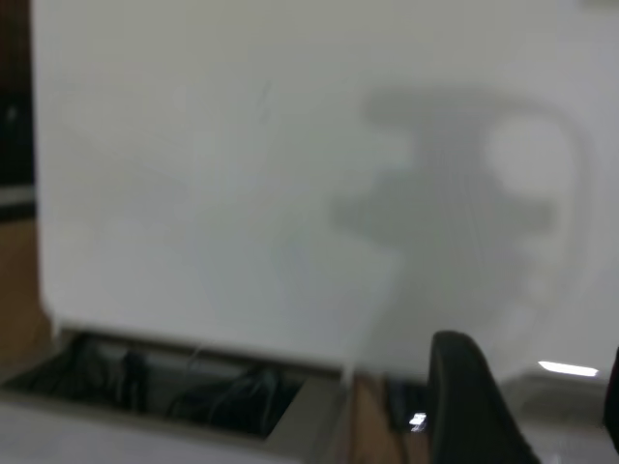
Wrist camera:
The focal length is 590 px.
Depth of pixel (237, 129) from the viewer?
About 19.5 inches

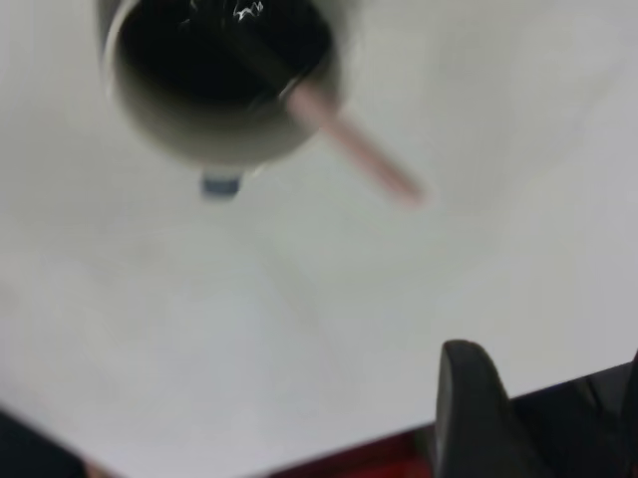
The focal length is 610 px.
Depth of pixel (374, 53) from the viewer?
About 12.4 inches

